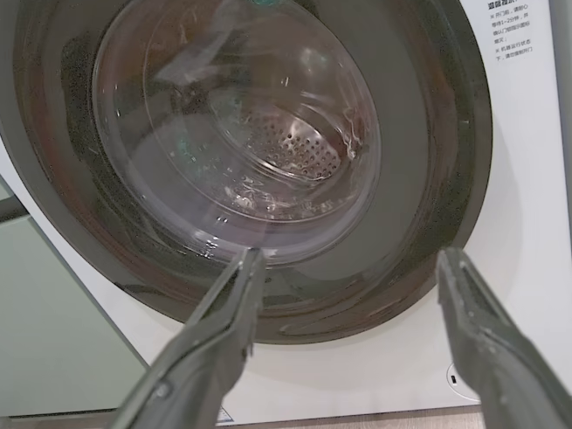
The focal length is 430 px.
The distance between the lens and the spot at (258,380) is 65.3 centimeters.
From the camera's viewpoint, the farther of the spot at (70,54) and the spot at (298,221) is the spot at (298,221).
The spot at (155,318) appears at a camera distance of 62.2 centimeters.
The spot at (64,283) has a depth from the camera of 65.1 centimeters.
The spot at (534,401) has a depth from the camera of 6.8 centimeters.
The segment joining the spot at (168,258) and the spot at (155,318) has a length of 12.6 centimeters.
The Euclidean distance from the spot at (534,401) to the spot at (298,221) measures 43.8 centimeters.
